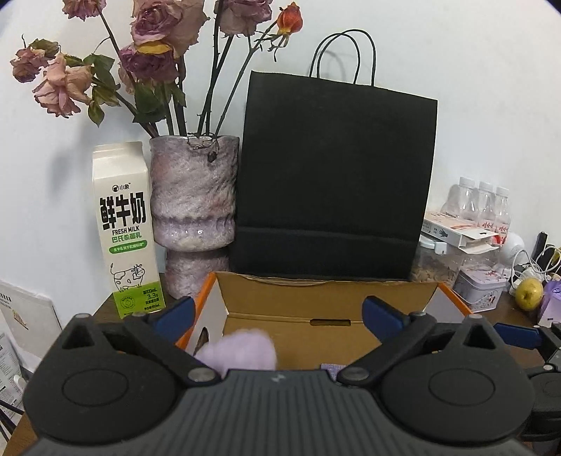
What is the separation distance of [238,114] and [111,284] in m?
0.317

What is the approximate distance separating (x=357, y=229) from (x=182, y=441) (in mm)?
326

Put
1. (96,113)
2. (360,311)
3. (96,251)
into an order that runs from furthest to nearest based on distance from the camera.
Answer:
(96,251) → (360,311) → (96,113)

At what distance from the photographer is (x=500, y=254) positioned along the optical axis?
422 mm

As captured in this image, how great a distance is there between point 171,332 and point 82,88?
264mm

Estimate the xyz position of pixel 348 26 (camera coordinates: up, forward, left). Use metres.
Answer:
(0.355, 0.333, -0.118)

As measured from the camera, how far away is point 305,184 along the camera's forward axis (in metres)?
0.319

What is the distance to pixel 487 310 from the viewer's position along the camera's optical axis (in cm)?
36.8

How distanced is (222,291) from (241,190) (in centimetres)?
13.4

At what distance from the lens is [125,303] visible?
304 millimetres

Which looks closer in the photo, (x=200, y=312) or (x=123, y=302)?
(x=200, y=312)

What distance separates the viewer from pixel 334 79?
0.370 m

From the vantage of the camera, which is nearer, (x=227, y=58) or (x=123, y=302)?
(x=123, y=302)

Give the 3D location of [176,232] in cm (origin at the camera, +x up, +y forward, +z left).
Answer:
(0.2, 31.3, 13.0)

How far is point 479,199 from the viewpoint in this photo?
0.423m

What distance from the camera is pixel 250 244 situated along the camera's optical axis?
13.33 inches

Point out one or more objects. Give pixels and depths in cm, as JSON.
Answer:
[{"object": "black paper bag", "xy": [332, 182], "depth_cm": 31.8}]

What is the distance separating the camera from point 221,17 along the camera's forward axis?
190mm
